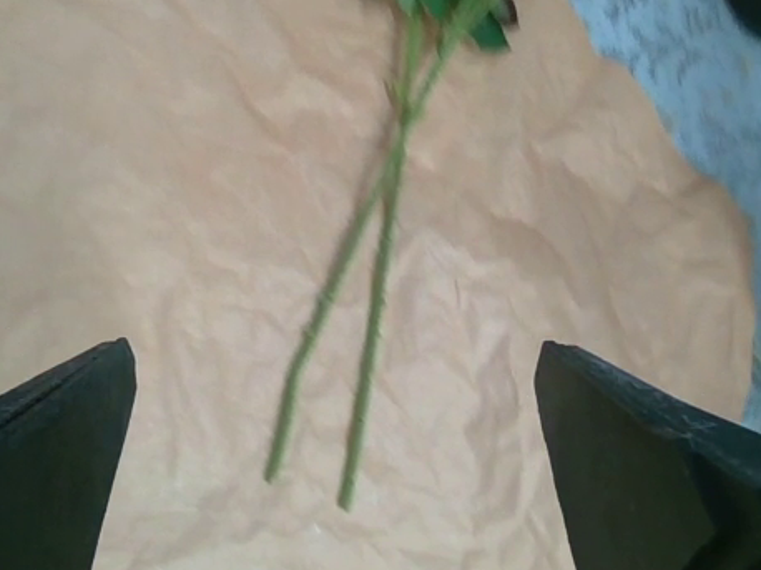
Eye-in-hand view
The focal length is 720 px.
Where is the paper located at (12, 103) left-right relative to the gripper fingers, and how far? No need to be exact.
Answer:
Left: 0.14 m
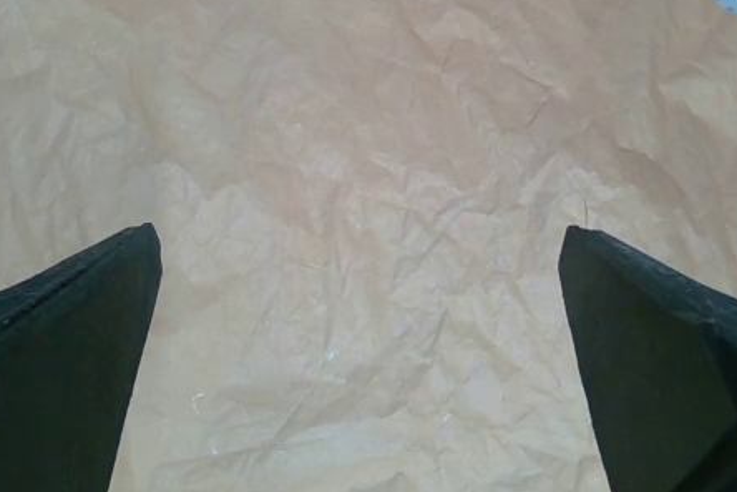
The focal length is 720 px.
Where is the paper located at (334, 35) left-right relative to the gripper fingers, and how far? No need to be exact.
Answer:
Left: 0.02 m
